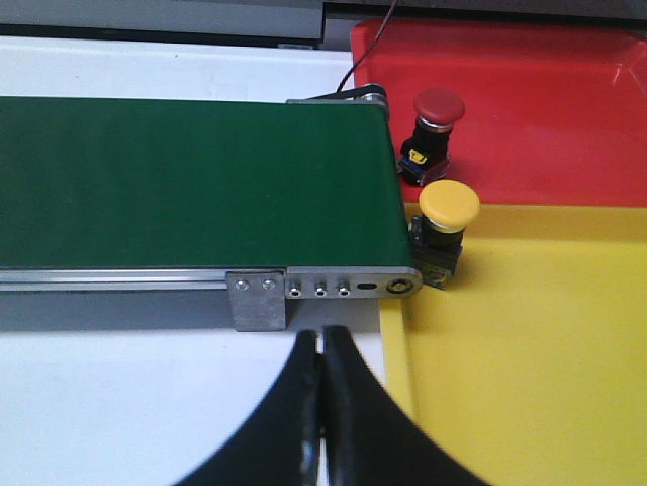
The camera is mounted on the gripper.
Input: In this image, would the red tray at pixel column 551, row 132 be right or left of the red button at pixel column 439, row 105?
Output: Right
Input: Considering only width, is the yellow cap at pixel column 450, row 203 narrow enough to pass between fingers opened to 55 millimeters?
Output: Yes
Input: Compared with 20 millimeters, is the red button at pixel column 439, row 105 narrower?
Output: No
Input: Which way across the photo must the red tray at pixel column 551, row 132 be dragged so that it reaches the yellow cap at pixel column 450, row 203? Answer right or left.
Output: Left
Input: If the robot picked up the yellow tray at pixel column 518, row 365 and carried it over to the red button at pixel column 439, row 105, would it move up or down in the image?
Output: Up
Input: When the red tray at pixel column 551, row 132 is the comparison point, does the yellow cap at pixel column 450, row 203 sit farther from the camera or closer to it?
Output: Closer
